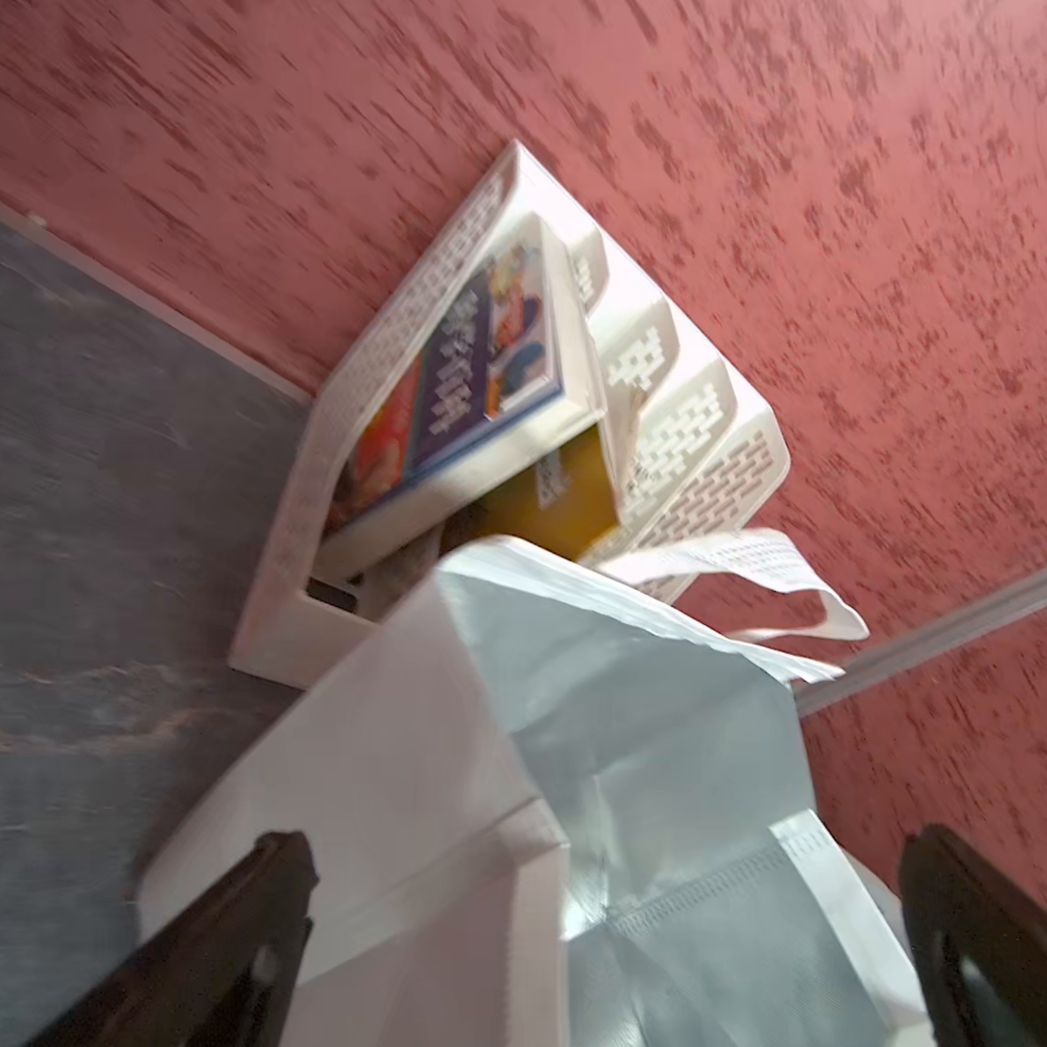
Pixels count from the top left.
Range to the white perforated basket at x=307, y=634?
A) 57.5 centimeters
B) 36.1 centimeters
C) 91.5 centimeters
B)
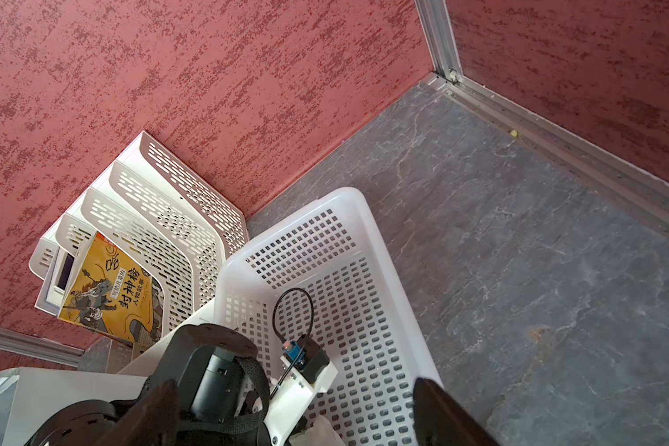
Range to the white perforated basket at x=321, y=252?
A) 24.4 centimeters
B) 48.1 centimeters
B)
